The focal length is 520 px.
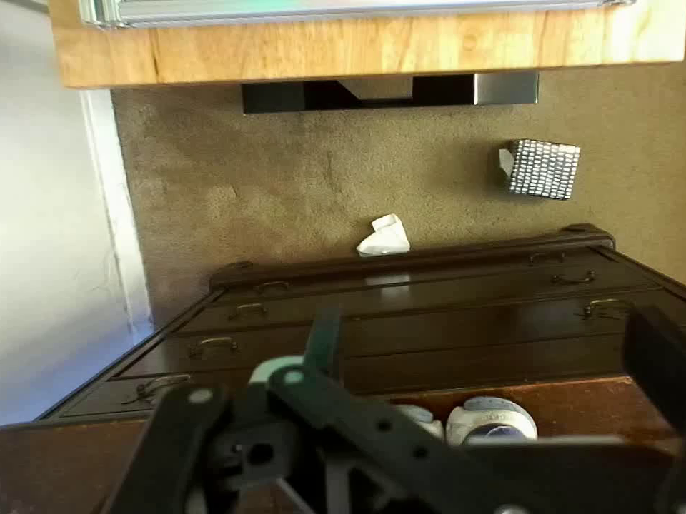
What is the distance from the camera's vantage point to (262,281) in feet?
3.720

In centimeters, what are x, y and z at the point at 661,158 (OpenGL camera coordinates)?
(67.2, 20.8, -105.7)

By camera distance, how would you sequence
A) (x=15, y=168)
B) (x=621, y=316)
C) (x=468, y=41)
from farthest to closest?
(x=15, y=168), (x=621, y=316), (x=468, y=41)

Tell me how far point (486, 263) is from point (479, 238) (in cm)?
12.2

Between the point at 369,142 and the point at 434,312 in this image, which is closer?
the point at 434,312

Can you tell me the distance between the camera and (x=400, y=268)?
109.0 centimetres

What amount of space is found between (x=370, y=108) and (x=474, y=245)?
36.0 centimetres

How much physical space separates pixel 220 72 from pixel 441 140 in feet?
2.208

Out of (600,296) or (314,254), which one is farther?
(314,254)

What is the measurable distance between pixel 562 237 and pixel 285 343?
64.4 centimetres

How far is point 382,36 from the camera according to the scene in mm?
504

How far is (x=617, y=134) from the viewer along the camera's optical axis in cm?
105.9

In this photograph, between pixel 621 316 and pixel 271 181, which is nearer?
pixel 621 316

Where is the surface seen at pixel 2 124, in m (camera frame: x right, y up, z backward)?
(-0.556, 0.218, -0.913)

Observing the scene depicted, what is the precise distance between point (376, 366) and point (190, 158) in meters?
0.779

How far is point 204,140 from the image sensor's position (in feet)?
3.872

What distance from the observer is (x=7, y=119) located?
92.4cm

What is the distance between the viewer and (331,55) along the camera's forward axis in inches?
20.22

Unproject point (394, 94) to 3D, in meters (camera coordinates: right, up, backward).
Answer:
(0.104, 0.328, -1.055)

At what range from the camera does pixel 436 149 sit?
1.116 m

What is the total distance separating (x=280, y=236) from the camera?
1210mm

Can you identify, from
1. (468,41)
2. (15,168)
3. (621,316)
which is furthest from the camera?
(15,168)

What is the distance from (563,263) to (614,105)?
14.66 inches
